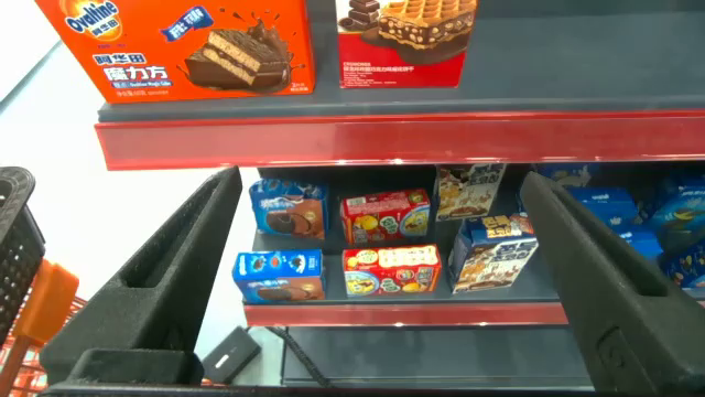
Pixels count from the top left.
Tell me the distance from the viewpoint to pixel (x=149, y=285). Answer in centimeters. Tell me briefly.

In camera coordinates, pixel (x=149, y=285) has a depth of 8.4 centimeters.

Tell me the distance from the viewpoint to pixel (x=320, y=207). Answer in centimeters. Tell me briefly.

In camera coordinates, pixel (x=320, y=207) has a depth of 61.0 centimeters.

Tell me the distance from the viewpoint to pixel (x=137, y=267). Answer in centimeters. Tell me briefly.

In camera coordinates, pixel (x=137, y=267) has a depth of 8.4 centimeters.

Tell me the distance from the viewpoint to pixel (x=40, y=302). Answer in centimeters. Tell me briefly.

In camera coordinates, pixel (x=40, y=302) has a depth of 33.2 centimeters.

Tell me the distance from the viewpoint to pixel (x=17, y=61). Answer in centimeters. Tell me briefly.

In camera coordinates, pixel (x=17, y=61) has a depth of 163.8 centimeters.

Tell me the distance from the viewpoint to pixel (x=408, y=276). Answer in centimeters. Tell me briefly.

In camera coordinates, pixel (x=408, y=276) has a depth of 57.4 centimeters.

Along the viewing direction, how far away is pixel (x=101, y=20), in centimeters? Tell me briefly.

The distance from the camera to pixel (x=101, y=20) is 24.3 centimeters.

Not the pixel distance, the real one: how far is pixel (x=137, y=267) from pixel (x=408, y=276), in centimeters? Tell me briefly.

The actual distance between pixel (x=137, y=267) and pixel (x=408, y=276) is close to 51.8 centimeters.

